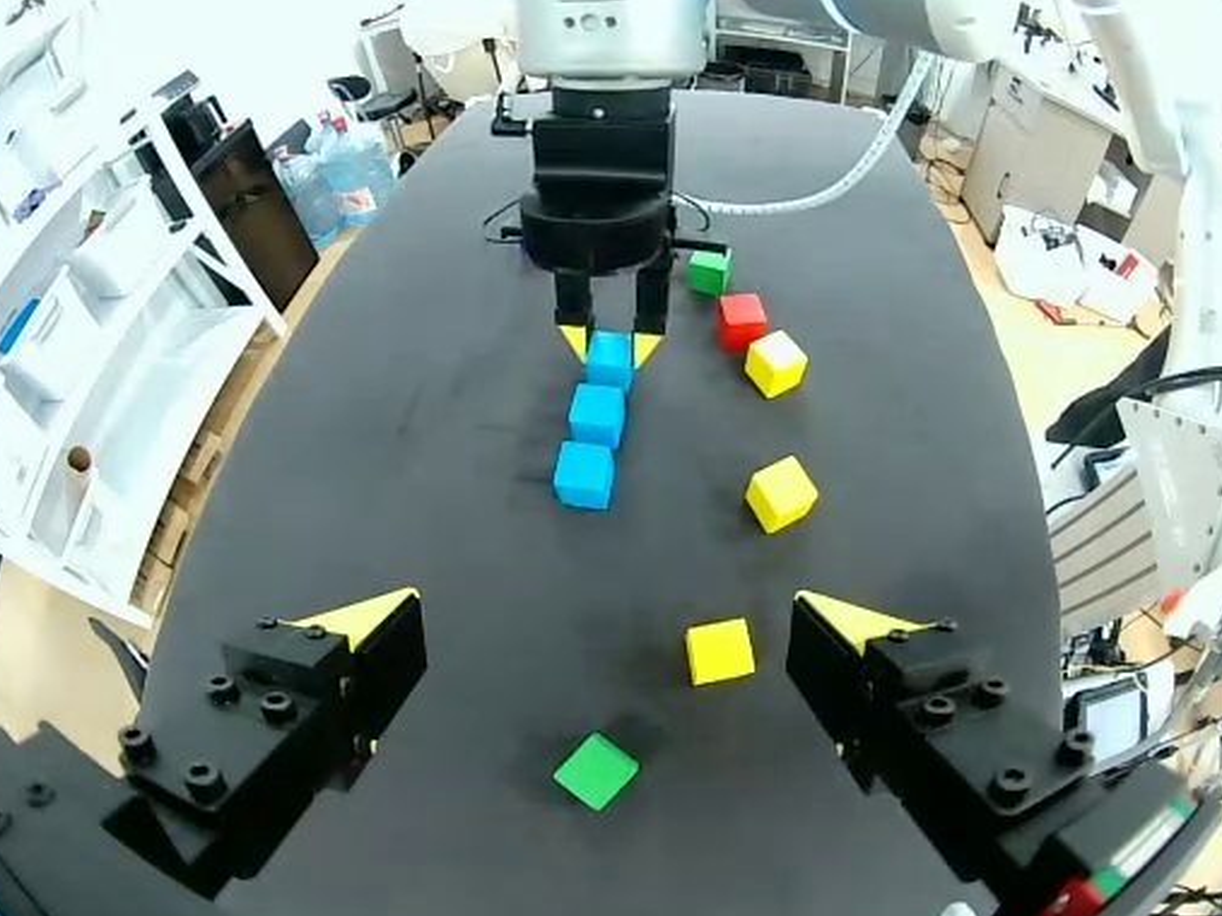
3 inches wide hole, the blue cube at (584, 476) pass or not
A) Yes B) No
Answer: A)
